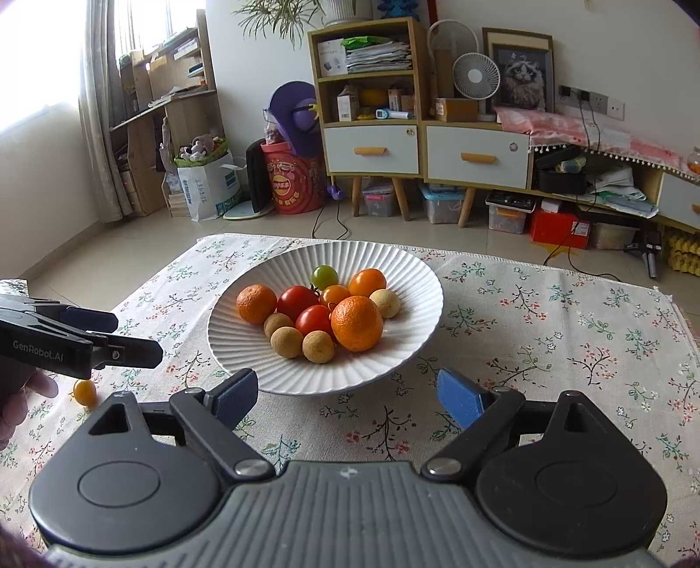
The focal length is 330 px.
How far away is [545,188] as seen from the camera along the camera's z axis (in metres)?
0.908

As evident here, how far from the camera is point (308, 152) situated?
1.260m

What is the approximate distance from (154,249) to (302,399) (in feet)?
4.978

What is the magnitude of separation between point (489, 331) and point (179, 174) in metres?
1.665

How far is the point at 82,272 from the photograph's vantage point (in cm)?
136.0

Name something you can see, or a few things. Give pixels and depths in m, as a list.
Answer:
- white ribbed plate (245,349): 0.259 m
- small orange tomato (84,392): 0.241 m

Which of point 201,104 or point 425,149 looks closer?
point 425,149

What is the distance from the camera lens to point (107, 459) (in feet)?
0.155

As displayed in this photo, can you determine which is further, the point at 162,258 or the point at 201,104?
the point at 201,104

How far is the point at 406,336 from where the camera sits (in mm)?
244

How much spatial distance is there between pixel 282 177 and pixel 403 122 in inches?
23.43

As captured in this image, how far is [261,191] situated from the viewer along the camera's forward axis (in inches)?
55.67

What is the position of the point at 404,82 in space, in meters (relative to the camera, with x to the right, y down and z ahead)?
(0.223, -0.835, 1.056)

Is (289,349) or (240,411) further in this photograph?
(289,349)

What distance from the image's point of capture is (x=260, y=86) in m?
1.318

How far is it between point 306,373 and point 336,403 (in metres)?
0.033

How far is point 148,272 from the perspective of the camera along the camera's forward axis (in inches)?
48.26

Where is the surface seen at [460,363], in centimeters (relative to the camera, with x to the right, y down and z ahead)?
(9.5, 5.7, 26.0)
